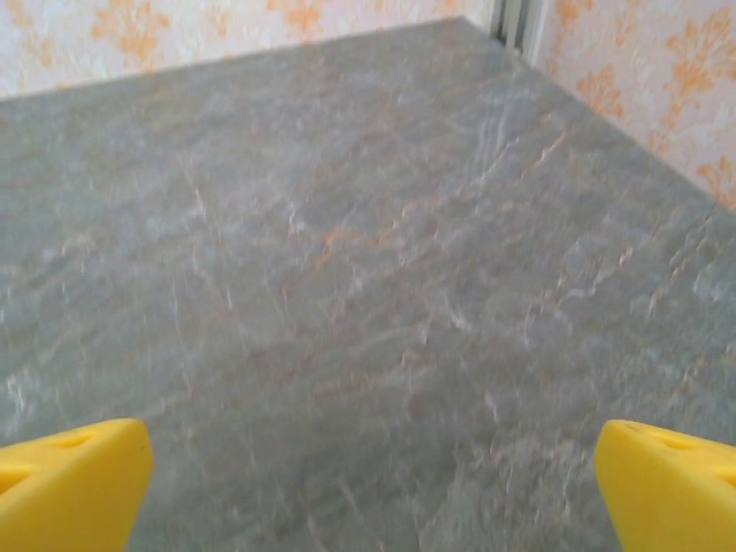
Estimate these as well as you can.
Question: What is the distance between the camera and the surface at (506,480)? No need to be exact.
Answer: Estimated at 15 cm.

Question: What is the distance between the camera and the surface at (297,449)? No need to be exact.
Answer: Estimated at 16 cm.

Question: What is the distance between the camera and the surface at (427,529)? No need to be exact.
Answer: Estimated at 14 cm.

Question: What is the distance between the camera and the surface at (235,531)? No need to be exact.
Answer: Estimated at 15 cm.

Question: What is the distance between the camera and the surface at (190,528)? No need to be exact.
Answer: Estimated at 15 cm.

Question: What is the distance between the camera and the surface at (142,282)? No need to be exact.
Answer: Estimated at 22 cm.

